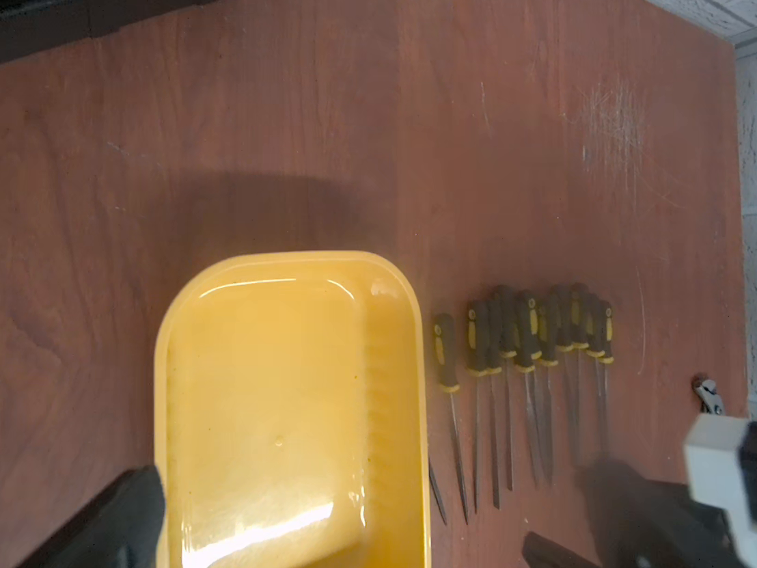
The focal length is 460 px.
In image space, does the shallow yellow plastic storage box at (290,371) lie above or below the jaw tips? above
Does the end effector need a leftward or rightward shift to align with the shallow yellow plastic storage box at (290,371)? left
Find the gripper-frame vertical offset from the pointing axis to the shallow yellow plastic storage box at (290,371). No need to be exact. down: 0.15 m
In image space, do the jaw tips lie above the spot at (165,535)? yes
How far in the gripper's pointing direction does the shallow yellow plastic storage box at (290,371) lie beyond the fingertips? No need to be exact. 0.19 m
